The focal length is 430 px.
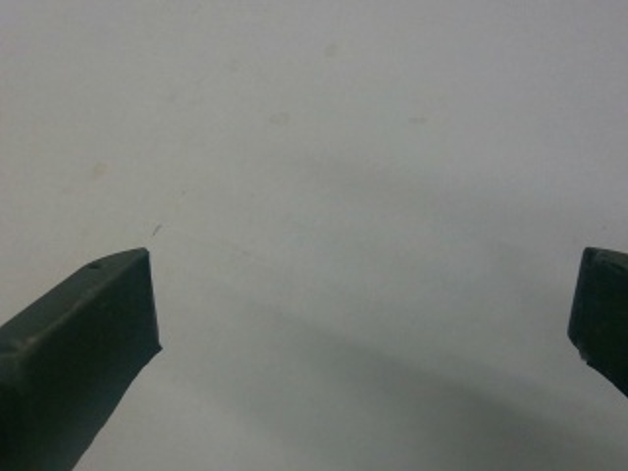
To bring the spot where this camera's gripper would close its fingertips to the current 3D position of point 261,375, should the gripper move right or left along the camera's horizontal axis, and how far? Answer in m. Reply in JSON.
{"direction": "left", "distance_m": 0.028}

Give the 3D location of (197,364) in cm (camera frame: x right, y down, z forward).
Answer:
(-4.0, 4.4, 14.7)

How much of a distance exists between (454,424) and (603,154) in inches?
4.12

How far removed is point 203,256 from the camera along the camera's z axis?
16.5cm

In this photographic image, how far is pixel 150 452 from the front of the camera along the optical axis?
13.7 centimetres

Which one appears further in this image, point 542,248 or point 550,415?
point 542,248

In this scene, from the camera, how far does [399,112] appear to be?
173 mm

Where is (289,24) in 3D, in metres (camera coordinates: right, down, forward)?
(-0.012, -0.106, 0.214)

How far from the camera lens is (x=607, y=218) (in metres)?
0.14

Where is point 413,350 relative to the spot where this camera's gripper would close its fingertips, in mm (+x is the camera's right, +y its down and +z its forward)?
(20, 29, 20)

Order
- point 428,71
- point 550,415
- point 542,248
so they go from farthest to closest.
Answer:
1. point 428,71
2. point 542,248
3. point 550,415

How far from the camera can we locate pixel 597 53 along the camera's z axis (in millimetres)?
163

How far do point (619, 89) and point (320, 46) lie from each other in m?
0.12

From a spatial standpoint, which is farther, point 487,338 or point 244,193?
point 244,193

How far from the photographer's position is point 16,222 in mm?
197

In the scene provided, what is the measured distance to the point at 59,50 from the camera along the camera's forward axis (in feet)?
0.83

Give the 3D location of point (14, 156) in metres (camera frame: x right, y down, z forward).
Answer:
(-0.153, -0.041, 0.219)

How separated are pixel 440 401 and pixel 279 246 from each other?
0.07 metres

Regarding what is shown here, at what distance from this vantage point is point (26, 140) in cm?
22.3

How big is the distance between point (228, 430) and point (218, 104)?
140 millimetres

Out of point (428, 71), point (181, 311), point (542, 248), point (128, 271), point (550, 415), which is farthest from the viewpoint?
point (428, 71)

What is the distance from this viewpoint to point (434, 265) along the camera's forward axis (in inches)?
5.59

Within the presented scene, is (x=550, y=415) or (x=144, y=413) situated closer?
(x=550, y=415)

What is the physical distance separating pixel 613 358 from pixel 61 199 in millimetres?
213

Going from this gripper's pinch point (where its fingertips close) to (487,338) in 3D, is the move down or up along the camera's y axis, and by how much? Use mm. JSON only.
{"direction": "down", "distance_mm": 25}

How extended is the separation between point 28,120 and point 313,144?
16.4cm

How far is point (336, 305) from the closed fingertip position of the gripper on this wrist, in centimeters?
3.6
